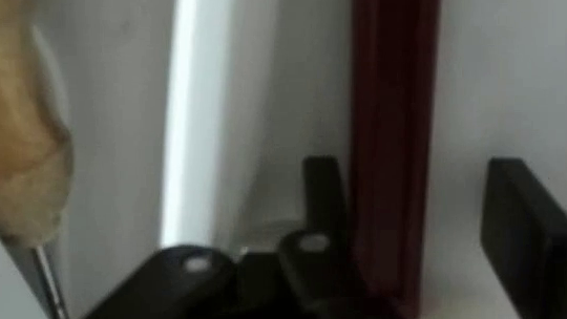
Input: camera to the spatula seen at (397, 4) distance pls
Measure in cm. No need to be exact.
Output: 15 cm
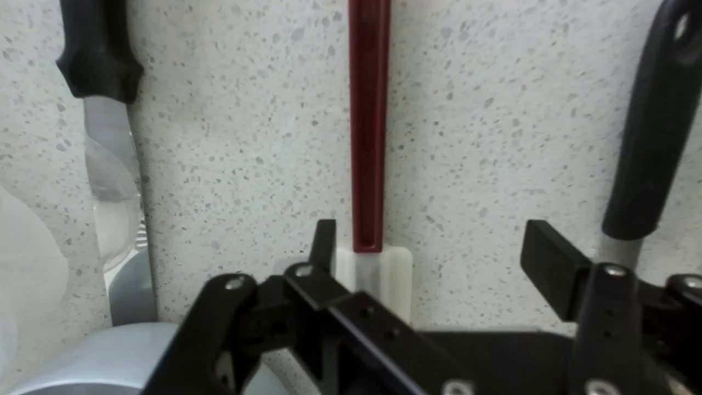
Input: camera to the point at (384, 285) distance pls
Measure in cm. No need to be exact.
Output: 22 cm
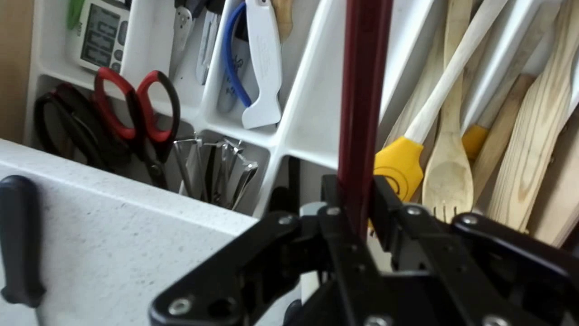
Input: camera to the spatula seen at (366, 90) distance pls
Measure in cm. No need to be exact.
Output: 14 cm
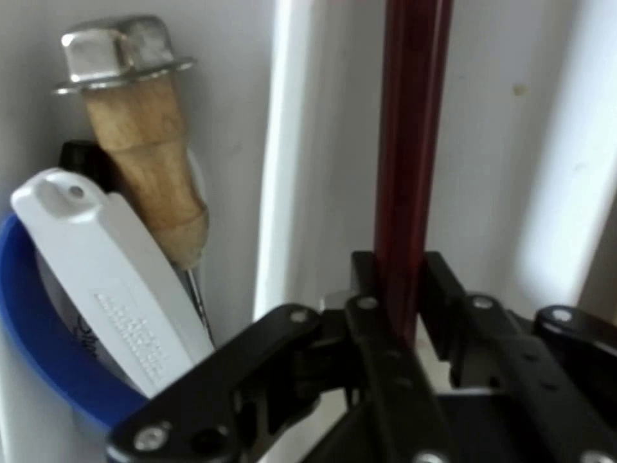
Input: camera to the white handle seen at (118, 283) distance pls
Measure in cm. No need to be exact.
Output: 15 cm
